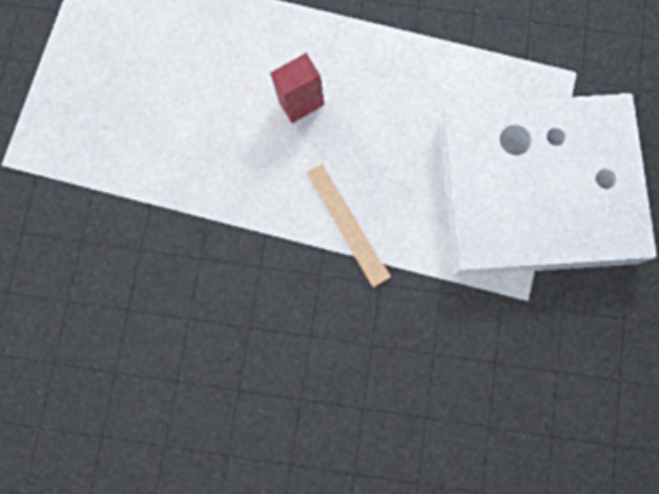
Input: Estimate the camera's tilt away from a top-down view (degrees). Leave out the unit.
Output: 10
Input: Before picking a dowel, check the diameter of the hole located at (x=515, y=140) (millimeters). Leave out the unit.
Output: 31
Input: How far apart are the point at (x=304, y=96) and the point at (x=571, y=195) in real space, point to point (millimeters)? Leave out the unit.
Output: 260
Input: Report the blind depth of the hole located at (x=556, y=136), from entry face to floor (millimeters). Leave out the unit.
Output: 31
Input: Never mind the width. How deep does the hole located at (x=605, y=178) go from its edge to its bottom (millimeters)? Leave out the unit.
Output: 31
